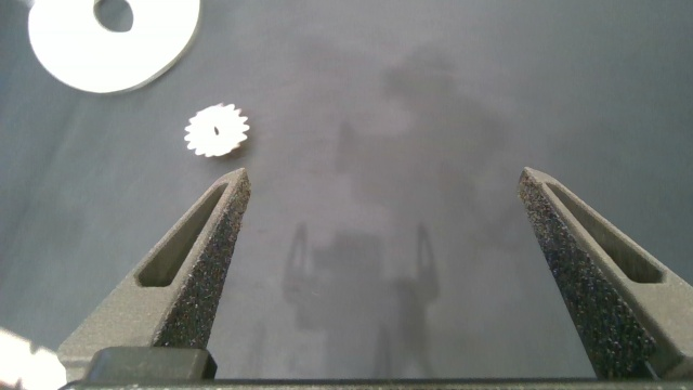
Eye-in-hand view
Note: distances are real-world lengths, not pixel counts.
point-to-point distance the spot at pixel (157, 247)–the spot at pixel (134, 69): 30 centimetres
depth at the spot at pixel (230, 113): 31 centimetres
distance camera to the disc @ (162, 54): 31 centimetres
dist the disc @ (162, 54) to the spot at pixel (230, 113): 8 centimetres
camera range to the spot at pixel (119, 99): 32 centimetres
camera depth of the spot at pixel (603, 124): 32 centimetres
the spot at pixel (60, 159) depth: 31 centimetres
the spot at pixel (157, 247) distance from viewpoint: 9 centimetres
